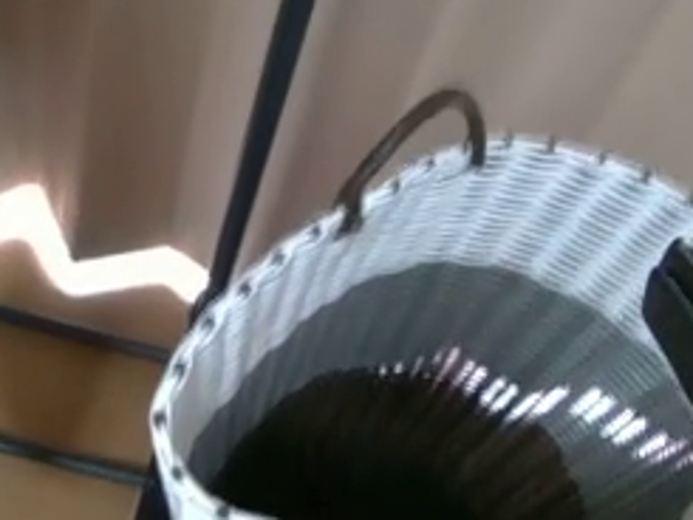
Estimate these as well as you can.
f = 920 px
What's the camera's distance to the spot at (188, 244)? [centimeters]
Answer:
About 109.9 centimeters
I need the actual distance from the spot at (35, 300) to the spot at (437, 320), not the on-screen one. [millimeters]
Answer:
About 464 millimeters
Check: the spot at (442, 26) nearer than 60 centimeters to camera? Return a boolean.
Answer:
False
